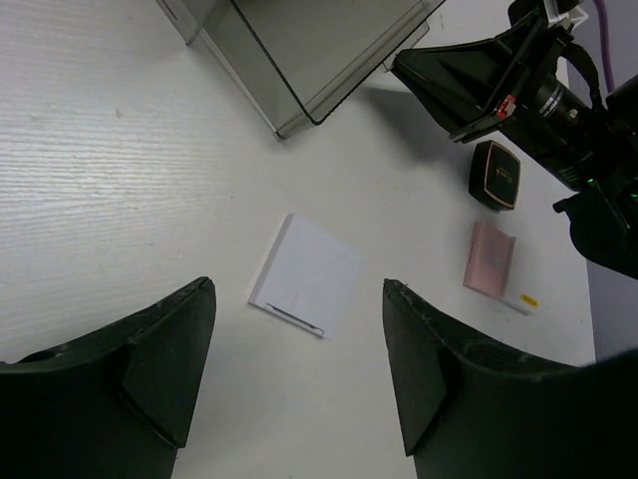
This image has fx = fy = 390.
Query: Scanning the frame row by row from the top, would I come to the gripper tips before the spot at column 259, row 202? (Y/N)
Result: N
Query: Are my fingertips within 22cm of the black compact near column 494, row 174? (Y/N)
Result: N
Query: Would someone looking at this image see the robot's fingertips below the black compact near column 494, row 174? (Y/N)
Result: Y
